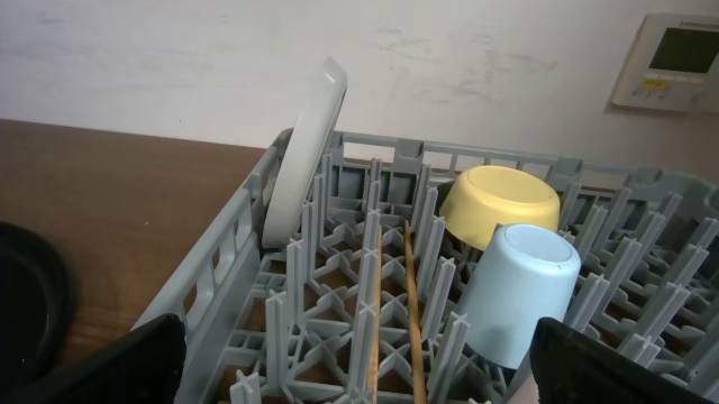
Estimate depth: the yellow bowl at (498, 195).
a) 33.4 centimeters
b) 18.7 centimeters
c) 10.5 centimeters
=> a
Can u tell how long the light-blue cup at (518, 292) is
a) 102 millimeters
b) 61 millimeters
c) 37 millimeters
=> a
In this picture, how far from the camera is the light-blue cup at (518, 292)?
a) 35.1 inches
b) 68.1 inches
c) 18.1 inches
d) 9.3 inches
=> d
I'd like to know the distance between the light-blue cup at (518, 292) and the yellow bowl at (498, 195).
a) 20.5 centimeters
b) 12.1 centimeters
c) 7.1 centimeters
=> b
